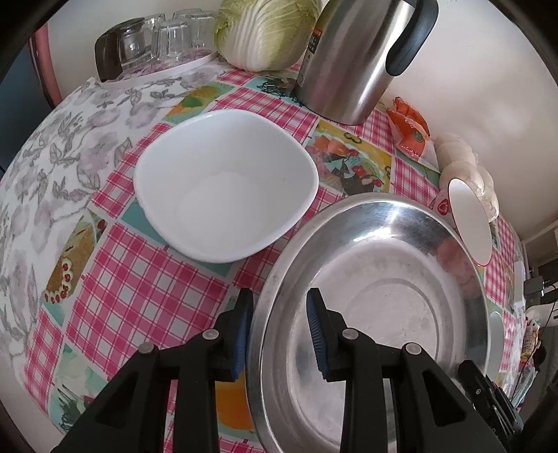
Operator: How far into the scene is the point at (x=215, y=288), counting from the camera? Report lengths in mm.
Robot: 156
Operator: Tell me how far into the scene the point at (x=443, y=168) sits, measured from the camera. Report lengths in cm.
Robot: 25.7
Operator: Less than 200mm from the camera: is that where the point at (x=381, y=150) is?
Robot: No.
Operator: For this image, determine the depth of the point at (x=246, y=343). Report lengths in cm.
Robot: 8.9
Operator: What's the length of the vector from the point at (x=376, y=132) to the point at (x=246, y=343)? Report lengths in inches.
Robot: 13.1
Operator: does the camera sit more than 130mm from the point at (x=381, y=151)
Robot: Yes.
